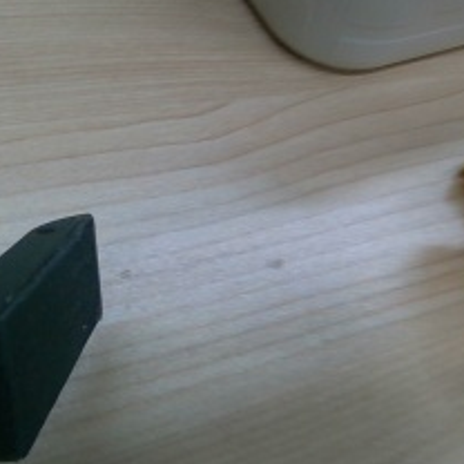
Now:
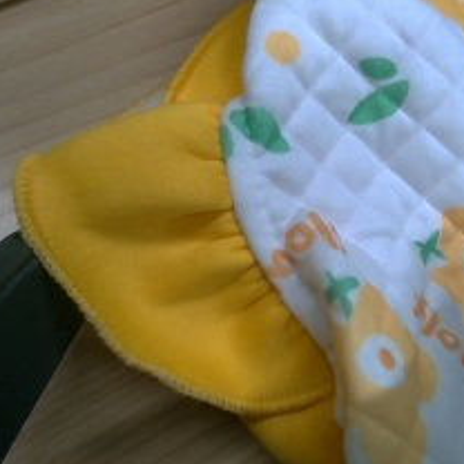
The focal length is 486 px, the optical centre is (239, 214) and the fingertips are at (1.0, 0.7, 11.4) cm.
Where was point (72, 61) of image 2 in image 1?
[442, 109]
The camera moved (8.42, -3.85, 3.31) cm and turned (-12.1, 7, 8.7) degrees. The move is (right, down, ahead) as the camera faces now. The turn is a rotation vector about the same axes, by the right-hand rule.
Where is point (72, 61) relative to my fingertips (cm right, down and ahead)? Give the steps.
Match in image 1: (442, 109)
Lens distortion: small
With the camera's turn undone = (442, 109) rotated by (12.1, -7, -8.7) degrees = (362, -25)
Parallax in x = 362 - 72 = 290 px
Pixels from centre = 362 - 239 = 123 px
Depth = (focal length × move right - pixels from centre × move ahead) / parallax = (486 × 8.42 - 123 × 3.31) / 290 = (4092.12 - 407.13) / 290 = 3684.99 / 290 = 12.7 cm
Right of the camera = (x - centre x) × depth / focal length = (72 - 239) × 12.7 / 486 = -4.4 cm
Down from the camera = (y - centre y) × depth / focal length = (61 - 214) × 12.7 / 486 = -4.0 cm
From the fingertips = (right, down, depth) - fingertips = (-4.4, -4.0, 12.7) - (1.0, 0.7, 11.4) = (-5.4, -4.7, 1.3) cm
Between the fingers? no
